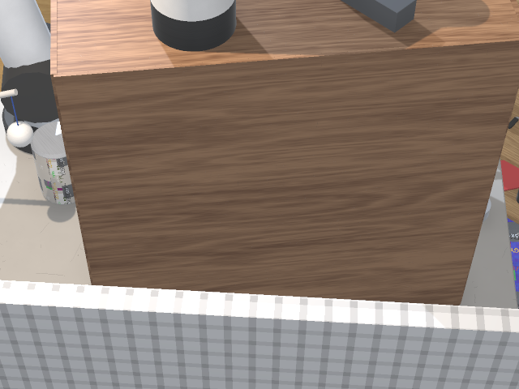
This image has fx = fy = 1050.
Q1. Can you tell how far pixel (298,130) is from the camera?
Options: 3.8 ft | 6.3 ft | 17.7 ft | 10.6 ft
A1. 3.8 ft

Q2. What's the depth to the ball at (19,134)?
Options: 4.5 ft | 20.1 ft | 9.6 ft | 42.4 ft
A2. 4.5 ft

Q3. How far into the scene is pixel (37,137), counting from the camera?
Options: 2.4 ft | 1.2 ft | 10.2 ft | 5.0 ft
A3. 5.0 ft

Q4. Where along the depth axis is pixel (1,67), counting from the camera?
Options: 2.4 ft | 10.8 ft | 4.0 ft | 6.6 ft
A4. 6.6 ft

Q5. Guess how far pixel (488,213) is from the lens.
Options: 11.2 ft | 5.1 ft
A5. 5.1 ft

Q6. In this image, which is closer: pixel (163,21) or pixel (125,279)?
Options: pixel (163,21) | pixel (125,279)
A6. pixel (163,21)

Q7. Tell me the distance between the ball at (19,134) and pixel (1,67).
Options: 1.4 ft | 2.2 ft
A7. 2.2 ft

